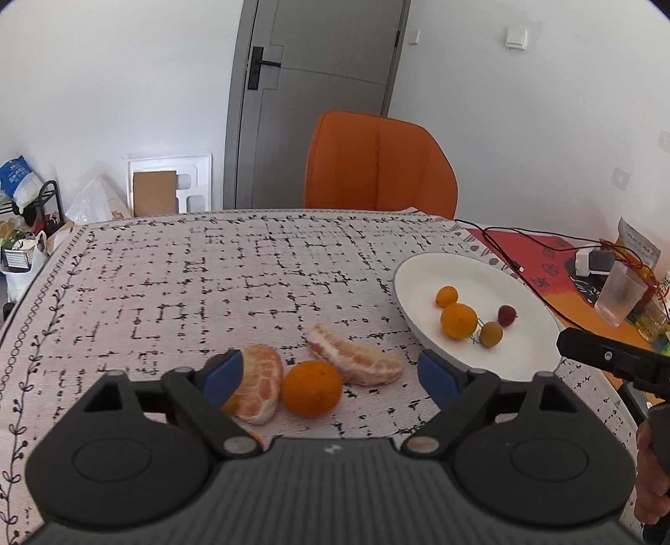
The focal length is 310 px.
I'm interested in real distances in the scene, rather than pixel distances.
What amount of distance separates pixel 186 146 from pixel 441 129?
126.8 centimetres

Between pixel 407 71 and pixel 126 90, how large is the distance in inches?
58.26

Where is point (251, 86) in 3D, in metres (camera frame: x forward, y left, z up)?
(1.311, 0.408, 0.966)

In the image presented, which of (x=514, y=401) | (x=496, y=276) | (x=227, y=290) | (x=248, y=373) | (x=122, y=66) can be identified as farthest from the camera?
(x=122, y=66)

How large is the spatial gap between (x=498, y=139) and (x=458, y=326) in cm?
102.0

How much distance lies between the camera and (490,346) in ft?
0.953

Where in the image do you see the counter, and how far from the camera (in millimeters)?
[210, 273], 329 millimeters

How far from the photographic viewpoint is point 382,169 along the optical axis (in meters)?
0.823

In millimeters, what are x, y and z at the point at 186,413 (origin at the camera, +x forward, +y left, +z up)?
(70, 38, -35)

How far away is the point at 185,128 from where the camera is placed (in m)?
1.330

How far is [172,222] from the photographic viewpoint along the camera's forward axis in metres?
0.410

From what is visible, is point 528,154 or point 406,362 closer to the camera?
point 406,362

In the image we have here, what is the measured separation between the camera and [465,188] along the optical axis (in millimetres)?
1168

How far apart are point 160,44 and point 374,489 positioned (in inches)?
68.66

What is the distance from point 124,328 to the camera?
23.7cm

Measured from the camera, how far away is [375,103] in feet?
5.170

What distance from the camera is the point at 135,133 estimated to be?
4.051 feet

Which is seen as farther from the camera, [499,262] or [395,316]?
[499,262]
